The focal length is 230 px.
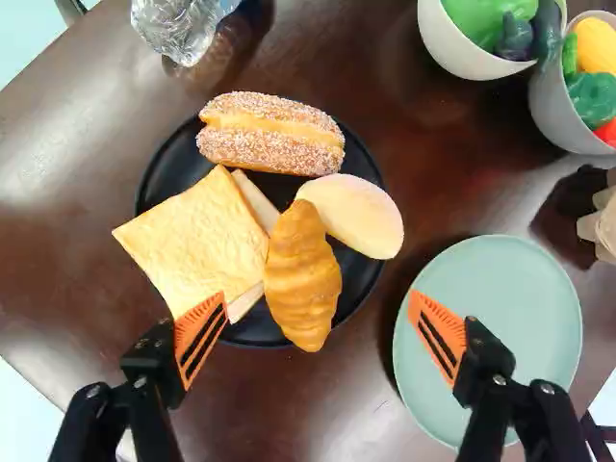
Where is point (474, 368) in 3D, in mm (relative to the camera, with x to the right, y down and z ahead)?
(75, 60, 106)

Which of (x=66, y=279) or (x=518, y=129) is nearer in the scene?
(x=66, y=279)

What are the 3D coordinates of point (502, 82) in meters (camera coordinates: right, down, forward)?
(0.243, -0.205, 0.292)

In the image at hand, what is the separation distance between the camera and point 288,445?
25.3cm

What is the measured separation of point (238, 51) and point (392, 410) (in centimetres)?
44.5

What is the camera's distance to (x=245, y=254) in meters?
0.209

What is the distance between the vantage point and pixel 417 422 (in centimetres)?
25.4

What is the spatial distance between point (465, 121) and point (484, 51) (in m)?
0.078

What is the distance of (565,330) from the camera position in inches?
11.27

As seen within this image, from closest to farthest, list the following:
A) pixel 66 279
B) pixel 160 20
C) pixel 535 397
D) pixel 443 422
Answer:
pixel 535 397 → pixel 160 20 → pixel 66 279 → pixel 443 422

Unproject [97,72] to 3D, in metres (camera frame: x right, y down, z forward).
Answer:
(-0.226, -0.174, 0.229)

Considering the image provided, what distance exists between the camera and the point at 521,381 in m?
0.283

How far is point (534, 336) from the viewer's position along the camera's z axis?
0.285 metres

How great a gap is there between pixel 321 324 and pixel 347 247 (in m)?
0.092

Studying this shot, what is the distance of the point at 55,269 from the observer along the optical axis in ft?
0.731

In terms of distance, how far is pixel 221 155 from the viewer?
0.662 feet

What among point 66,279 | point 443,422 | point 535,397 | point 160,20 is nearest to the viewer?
point 535,397

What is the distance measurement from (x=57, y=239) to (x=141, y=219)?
0.111 m

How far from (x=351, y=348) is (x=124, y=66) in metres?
0.390

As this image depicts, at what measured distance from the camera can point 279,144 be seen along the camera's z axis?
0.639 ft

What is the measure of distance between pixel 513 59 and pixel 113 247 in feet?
1.449

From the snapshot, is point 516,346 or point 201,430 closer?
point 201,430

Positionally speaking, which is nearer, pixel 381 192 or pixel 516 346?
pixel 381 192
